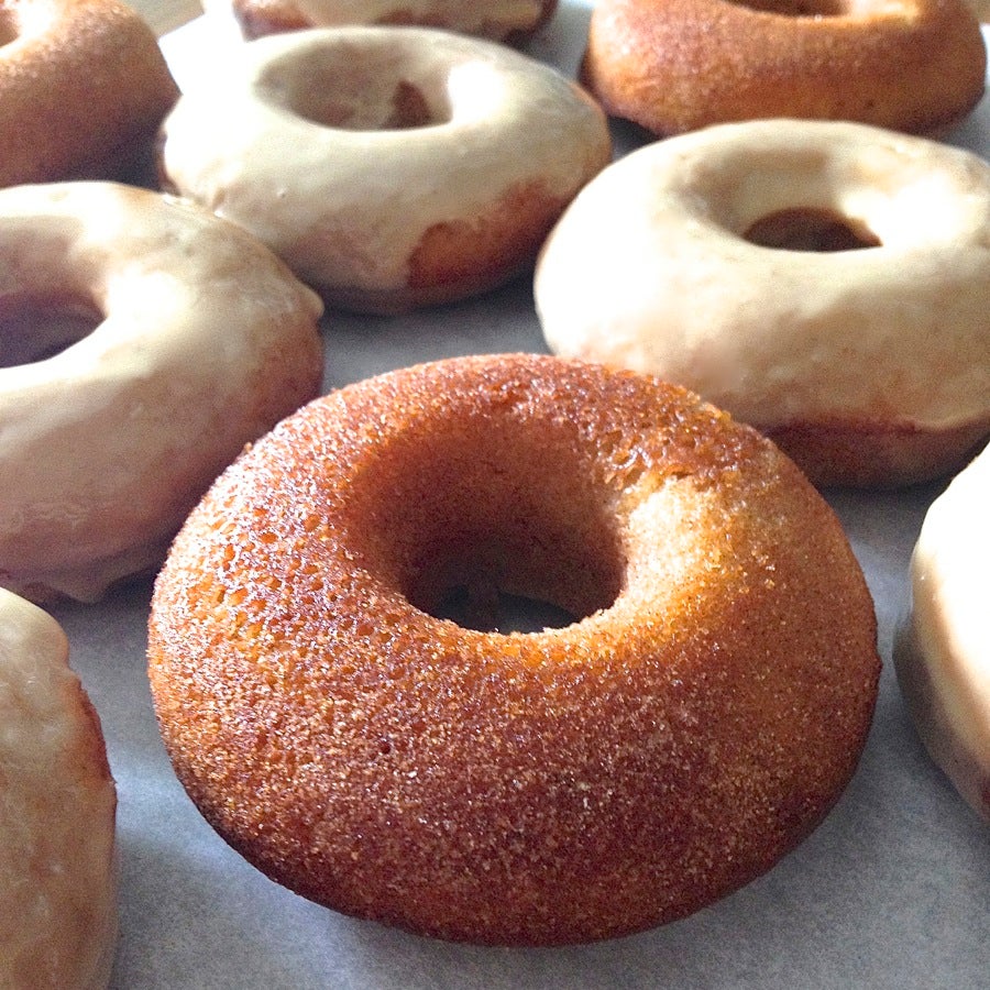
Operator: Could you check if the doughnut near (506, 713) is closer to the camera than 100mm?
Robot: nope
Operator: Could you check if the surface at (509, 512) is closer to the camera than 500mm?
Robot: yep
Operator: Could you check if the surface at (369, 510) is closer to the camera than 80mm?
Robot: nope
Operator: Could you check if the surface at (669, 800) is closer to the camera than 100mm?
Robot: nope
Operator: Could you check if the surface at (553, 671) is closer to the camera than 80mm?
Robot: nope
